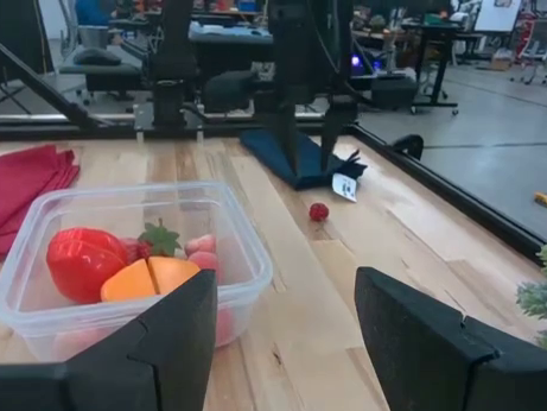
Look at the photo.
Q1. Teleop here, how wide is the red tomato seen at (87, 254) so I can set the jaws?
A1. ~5.2 centimeters.

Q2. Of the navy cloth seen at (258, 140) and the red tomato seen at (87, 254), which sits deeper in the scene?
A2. The navy cloth.

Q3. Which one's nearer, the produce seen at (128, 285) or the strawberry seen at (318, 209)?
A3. The produce.

